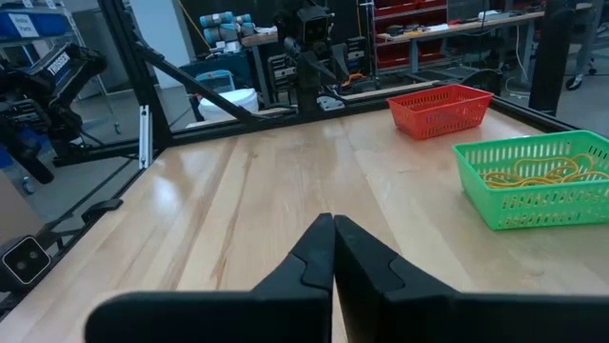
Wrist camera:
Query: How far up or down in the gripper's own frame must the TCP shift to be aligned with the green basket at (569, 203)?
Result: 7.0 cm down
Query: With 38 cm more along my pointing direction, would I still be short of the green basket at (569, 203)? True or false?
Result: False
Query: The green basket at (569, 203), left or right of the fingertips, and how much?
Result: 23.3 cm right
